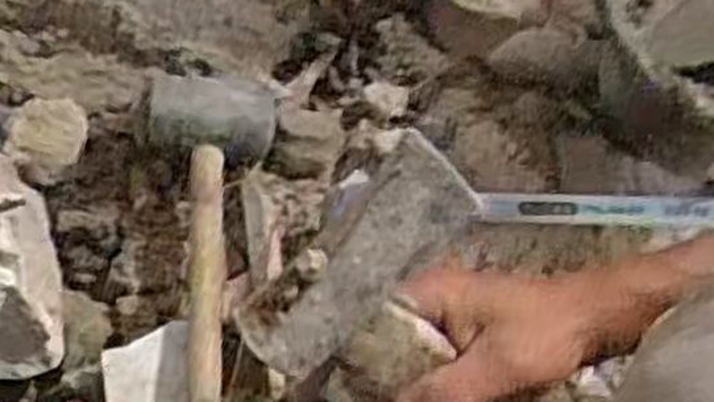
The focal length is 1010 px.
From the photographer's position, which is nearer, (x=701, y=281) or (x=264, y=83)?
(x=701, y=281)

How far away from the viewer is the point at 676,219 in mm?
756

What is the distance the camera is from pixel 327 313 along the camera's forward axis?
1.246 feet

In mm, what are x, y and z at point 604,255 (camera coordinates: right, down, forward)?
(186, 40, 771)

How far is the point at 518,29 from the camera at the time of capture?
87.7 cm

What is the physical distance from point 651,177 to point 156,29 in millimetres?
445

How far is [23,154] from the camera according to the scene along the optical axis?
88.9 cm

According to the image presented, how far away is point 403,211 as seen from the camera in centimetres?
37.5

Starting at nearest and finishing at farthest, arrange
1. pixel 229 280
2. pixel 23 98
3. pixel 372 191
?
pixel 372 191 < pixel 229 280 < pixel 23 98

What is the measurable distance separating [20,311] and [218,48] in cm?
29.6

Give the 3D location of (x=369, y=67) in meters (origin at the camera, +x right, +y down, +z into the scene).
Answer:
(0.012, -0.124, 0.942)

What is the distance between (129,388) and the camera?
31.71 inches

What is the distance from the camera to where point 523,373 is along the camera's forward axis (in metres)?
0.43

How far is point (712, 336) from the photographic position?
0.35 m

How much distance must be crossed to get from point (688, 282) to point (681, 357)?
11.5 cm

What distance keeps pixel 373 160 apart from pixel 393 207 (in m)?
0.49

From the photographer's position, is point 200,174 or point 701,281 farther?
point 200,174

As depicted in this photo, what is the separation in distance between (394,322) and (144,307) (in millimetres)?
485

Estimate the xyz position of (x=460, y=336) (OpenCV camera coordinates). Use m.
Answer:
(0.044, 0.058, 0.434)

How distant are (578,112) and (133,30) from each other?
1.295ft

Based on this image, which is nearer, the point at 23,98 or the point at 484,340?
the point at 484,340

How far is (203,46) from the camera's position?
3.022 feet

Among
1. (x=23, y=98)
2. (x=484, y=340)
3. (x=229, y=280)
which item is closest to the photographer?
(x=484, y=340)
